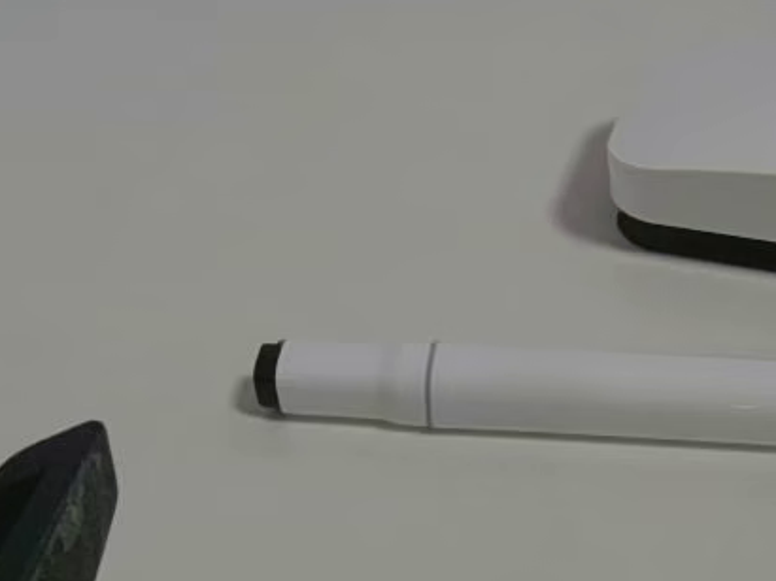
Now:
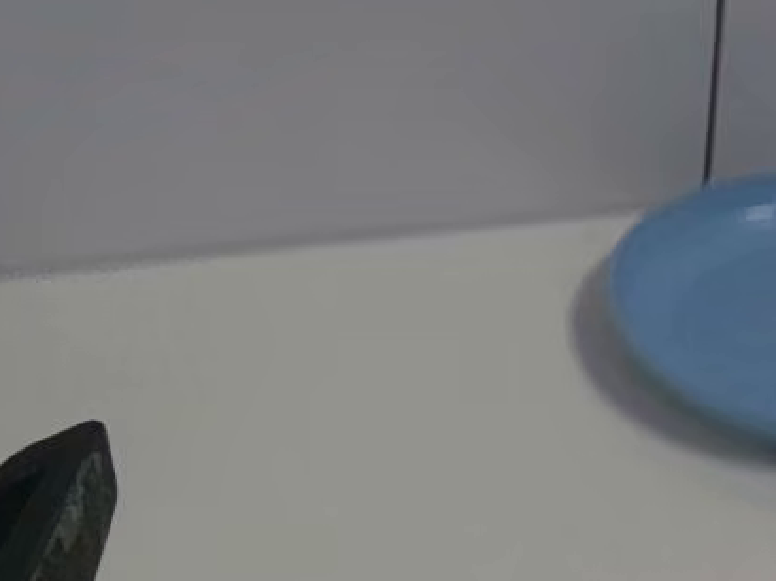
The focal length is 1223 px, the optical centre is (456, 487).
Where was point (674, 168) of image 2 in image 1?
out of view
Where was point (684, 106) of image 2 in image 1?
out of view
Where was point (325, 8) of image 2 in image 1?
out of view
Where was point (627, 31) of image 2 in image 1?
out of view
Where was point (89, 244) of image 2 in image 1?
out of view
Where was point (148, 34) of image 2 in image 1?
out of view
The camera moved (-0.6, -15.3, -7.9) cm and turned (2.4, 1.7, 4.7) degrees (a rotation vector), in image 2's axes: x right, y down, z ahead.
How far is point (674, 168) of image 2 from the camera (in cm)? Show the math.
In image 1: out of view, so can't triangulate
Depth by eye ≈ 62.2 cm
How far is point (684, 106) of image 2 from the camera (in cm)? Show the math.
In image 1: out of view, so can't triangulate
Depth by eye ≈ 60.0 cm
